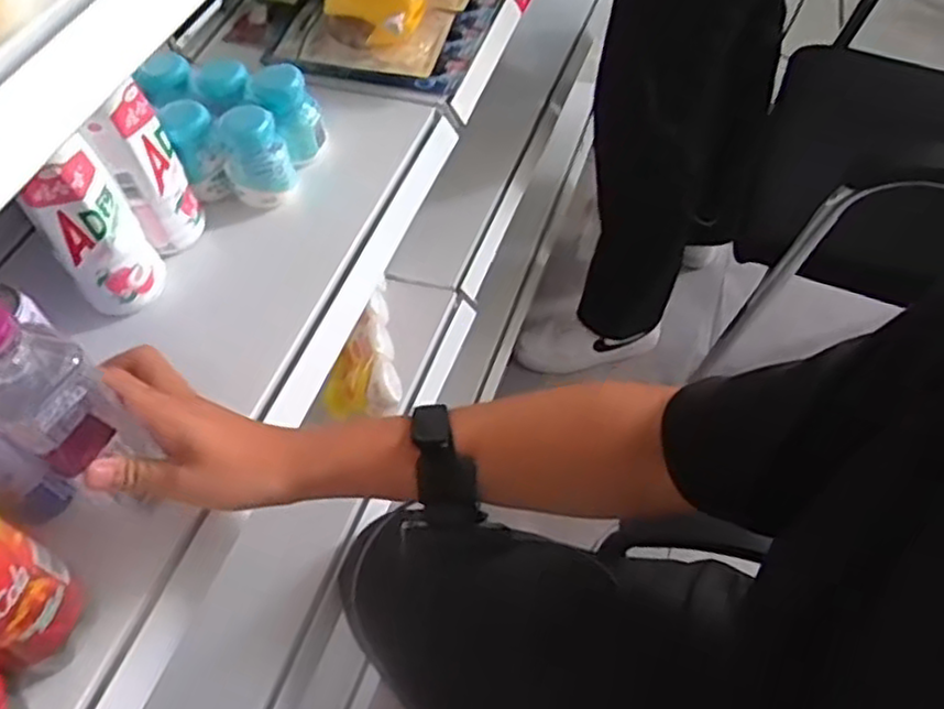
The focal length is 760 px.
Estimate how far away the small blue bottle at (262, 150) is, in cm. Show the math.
Edge pixels: (234, 107), (275, 207)
Physical size ~ 9.3 cm
Size in pixels = sqrt((275 - 234)**2 + (207 - 107)**2) = 108 px
Distance = focal length * physical size / size in pixels = 760 * 9.3 / 108 = 65.4 cm
